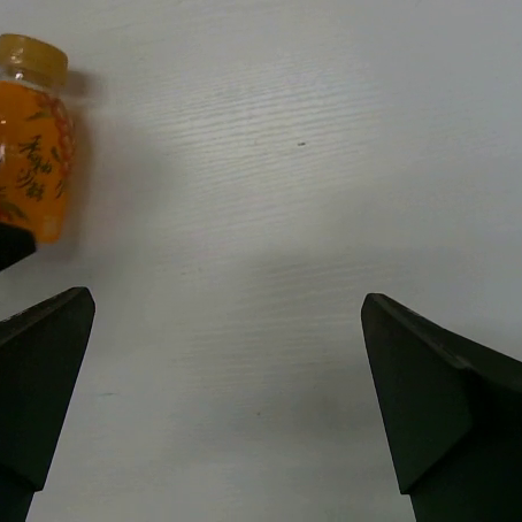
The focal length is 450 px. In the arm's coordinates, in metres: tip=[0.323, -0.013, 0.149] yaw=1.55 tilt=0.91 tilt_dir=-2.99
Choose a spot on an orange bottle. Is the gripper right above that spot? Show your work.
Orange bottle: at (16, 145)
Where the gripper would land: (282, 279)
Offset right in the picture ≈ -0.150 m
Offset up in the picture ≈ 0.079 m
Picture right, in the arm's axes = (cos(yaw), sin(yaw)) = (cos(1.55), sin(1.55)) = (0.021, 1.000)
Picture up, in the arm's axes = (-sin(yaw), cos(yaw)) = (-1.000, 0.021)
Move = offset right × picture right + offset up × picture up = -0.150 × (0.021, 1.000) + 0.079 × (-1.000, 0.021) = (-0.082, -0.148) m
Target = tip + move = (0.323, -0.013) + (-0.082, -0.148) = (0.241, -0.161) m
Distance to move = √((-0.082)² + (-0.148)²) = 0.169 m
Lined up (within 0.02 m)? 0.169 ≥ 0.02, so no
